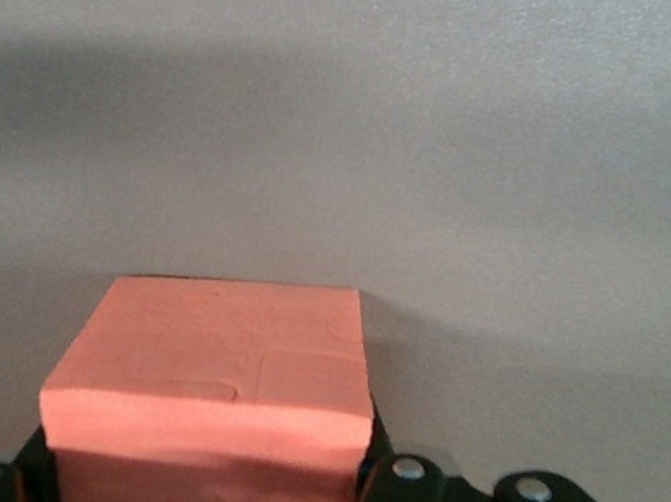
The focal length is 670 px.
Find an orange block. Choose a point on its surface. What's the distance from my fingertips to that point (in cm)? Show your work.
Where the fingertips would meet: at (218, 403), depth ≈ 16.4 cm
Orange block: at (207, 408), depth ≈ 11.5 cm
Ahead = object depth − fingertip depth = 11.5 − 16.4 = -4.9 cm
Right of the fingertips ≈ 0.1 cm
Down from the fingertips ≈ -1.7 cm
Straight-line distance = √(ahead² + right² + down²) = √((-4.9)² + 0.1² + (-1.7)²) = 5.2 cm
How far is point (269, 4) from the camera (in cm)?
16.0
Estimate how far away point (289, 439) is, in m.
0.12
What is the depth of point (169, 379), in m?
0.12
